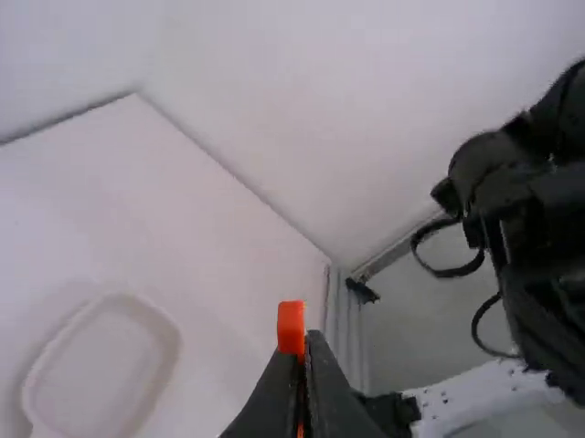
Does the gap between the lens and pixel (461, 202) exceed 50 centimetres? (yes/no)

no

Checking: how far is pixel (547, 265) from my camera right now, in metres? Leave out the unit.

0.15

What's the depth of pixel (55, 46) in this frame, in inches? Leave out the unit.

20

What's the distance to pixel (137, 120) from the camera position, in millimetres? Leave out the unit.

819

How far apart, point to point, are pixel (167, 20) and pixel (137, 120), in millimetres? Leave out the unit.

231

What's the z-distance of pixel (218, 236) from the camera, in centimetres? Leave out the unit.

77

